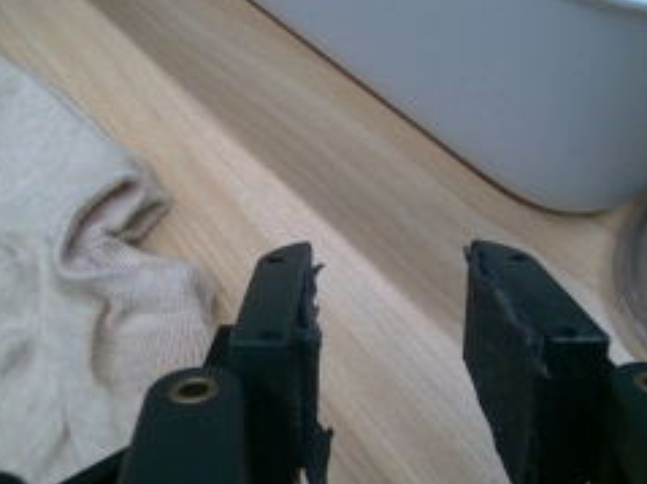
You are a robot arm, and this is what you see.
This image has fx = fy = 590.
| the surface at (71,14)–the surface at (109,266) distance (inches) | 4.9 |
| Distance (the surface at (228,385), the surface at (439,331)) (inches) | 3.9 |
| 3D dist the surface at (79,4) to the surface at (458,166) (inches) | 6.7 |
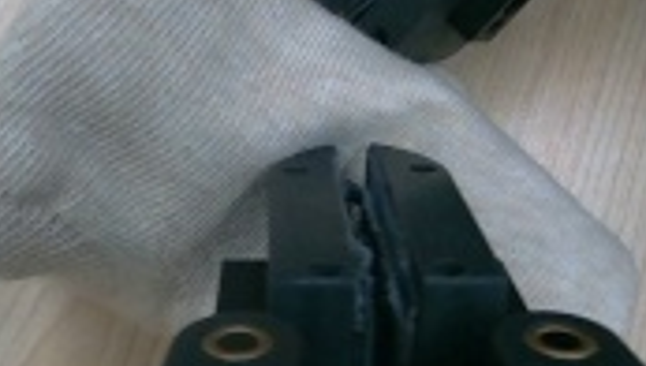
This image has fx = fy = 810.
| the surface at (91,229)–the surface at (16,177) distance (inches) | 0.4 |
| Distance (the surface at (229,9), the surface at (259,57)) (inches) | 0.2 |
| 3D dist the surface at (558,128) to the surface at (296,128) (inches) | 3.2 |
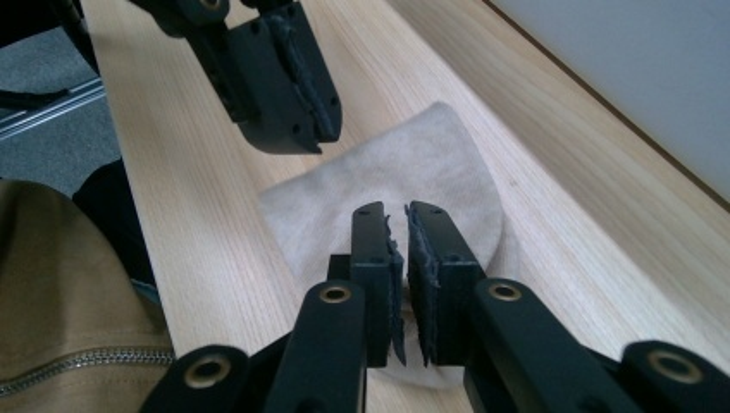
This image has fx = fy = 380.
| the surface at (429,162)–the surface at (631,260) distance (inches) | 3.5 |
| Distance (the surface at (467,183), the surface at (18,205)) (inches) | 10.0 |
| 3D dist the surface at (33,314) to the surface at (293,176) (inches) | 5.7 |
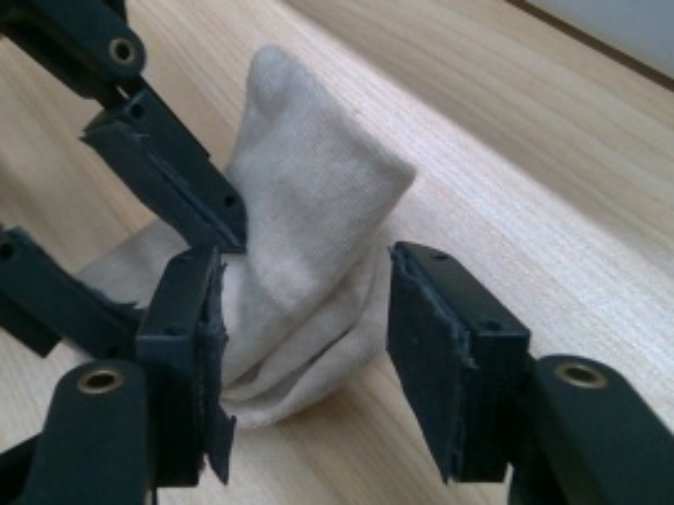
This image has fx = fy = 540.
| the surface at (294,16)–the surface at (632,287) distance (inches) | 5.2 |
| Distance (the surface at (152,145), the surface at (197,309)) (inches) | 1.9 |
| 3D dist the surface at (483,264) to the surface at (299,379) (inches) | 2.6 |
